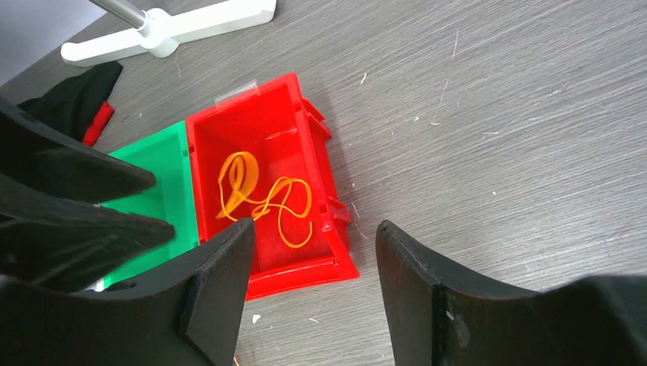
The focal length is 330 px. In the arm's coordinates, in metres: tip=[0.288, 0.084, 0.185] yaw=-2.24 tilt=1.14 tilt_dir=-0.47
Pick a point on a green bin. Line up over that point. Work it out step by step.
Green bin: pixel (158, 152)
Where the gripper would land: (388, 245)
Error right in the image ≈ -0.224 m
Error up in the image ≈ 0.097 m
Image right, in the arm's axes = (cos(yaw), sin(yaw)) = (cos(-2.24), sin(-2.24)) = (-0.620, -0.784)
Image up, in the arm's axes = (-sin(yaw), cos(yaw)) = (0.784, -0.620)
Move = error right · image right + error up · image up = -0.224 · (-0.620, -0.784) + 0.097 · (0.784, -0.620) = (0.215, 0.115) m
New position = tip + move = (0.288, 0.084) + (0.215, 0.115) = (0.503, 0.199) m
Distance to move = √(0.215² + 0.115²) = 0.244 m
Lined up before the move (within 0.02 m)? 0.244 ≥ 0.02, so no
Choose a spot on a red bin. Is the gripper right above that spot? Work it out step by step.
Red bin: pixel (265, 122)
Where the gripper would land: (388, 245)
Error right in the image ≈ -0.111 m
Error up in the image ≈ 0.125 m
Image right, in the arm's axes = (cos(yaw), sin(yaw)) = (cos(-2.24), sin(-2.24)) = (-0.620, -0.784)
Image up, in the arm's axes = (-sin(yaw), cos(yaw)) = (0.784, -0.620)
Move = error right · image right + error up · image up = -0.111 · (-0.620, -0.784) + 0.125 · (0.784, -0.620) = (0.167, 0.010) m
New position = tip + move = (0.288, 0.084) + (0.167, 0.010) = (0.455, 0.094) m
Distance to move = √(0.167² + 0.010²) = 0.167 m
Lined up (within 0.02 m)? 0.167 ≥ 0.02, so no
